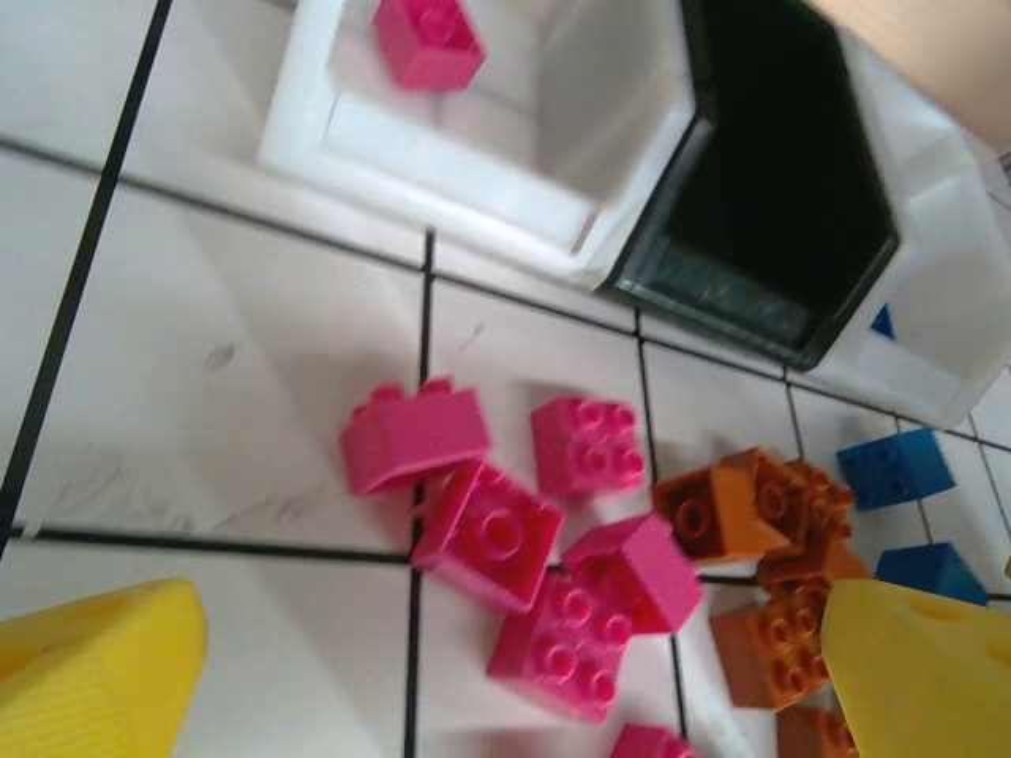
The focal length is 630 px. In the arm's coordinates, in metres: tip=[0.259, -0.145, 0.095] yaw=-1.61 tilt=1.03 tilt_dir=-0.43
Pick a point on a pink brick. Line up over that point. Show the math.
Pink brick: pixel (490, 536)
Spot straight below the gripper: (323, 640)
Gap right in the picture: about 0.038 m
Gap up in the picture: about 0.029 m
Picture right, in the arm's axes = (cos(yaw), sin(yaw)) = (cos(-1.61), sin(-1.61)) = (-0.039, -0.999)
Picture up, in the arm's axes = (-sin(yaw), cos(yaw)) = (0.999, -0.039)
Move = gap right * picture right + gap up * picture up = 0.038 * (-0.039, -0.999) + 0.029 * (0.999, -0.039) = (0.027, -0.039) m
Goal = tip + move = (0.259, -0.145) + (0.027, -0.039) = (0.286, -0.184) m
Length of the move = sqrt(0.027^2 + (-0.039)^2) = 0.047 m
Lined up to begin with (within 0.02 m)? 0.047 >= 0.02, so no
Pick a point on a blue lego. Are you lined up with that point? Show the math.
Blue lego: pixel (893, 469)
Spot straight below the gripper: (323, 640)
Gap right in the picture: about 0.255 m
Gap up in the picture: about 0.083 m
Picture right, in the arm's axes = (cos(yaw), sin(yaw)) = (cos(-1.61), sin(-1.61)) = (-0.039, -0.999)
Picture up, in the arm's axes = (-sin(yaw), cos(yaw)) = (0.999, -0.039)
Move = gap right * picture right + gap up * picture up = 0.255 * (-0.039, -0.999) + 0.083 * (0.999, -0.039) = (0.073, -0.258) m
Goal = tip + move = (0.259, -0.145) + (0.073, -0.258) = (0.332, -0.403) m
Length of the move = sqrt(0.073^2 + (-0.258)^2) = 0.268 m
Lined up (within 0.02 m)? 0.268 >= 0.02, so no
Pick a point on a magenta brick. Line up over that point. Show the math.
Magenta brick: pixel (559, 651)
Spot straight below the gripper: (323, 640)
Gap right in the picture: about 0.059 m
Gap up in the picture: about -0.002 m
Picture right, in the arm's axes = (cos(yaw), sin(yaw)) = (cos(-1.61), sin(-1.61)) = (-0.039, -0.999)
Picture up, in the arm's axes = (-sin(yaw), cos(yaw)) = (0.999, -0.039)
Move = gap right * picture right + gap up * picture up = 0.059 * (-0.039, -0.999) + (-0.002) * (0.999, -0.039) = (-0.004, -0.059) m
Goal = tip + move = (0.259, -0.145) + (-0.004, -0.059) = (0.255, -0.204) m
Length of the move = sqrt((-0.004)^2 + (-0.059)^2) = 0.059 m
Lined up to begin with (within 0.02 m)? 0.059 >= 0.02, so no
